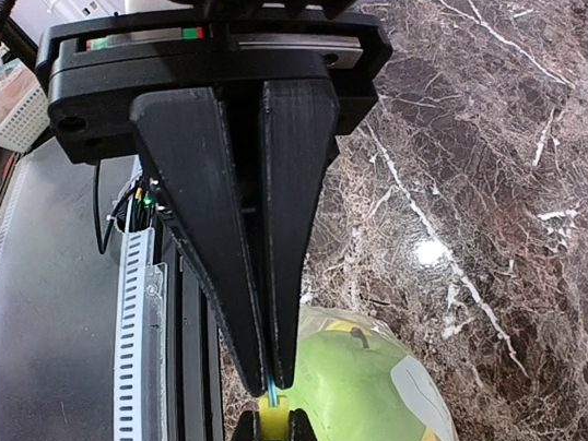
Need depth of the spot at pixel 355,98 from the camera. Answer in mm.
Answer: ~119 mm
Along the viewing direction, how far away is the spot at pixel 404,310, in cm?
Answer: ~27.8 cm
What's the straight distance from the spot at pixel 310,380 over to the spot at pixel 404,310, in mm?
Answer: ~156 mm
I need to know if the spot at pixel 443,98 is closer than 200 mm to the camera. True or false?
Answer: false
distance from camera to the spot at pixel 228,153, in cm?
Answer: ~8.2 cm
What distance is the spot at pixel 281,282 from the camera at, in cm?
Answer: ~8.9 cm
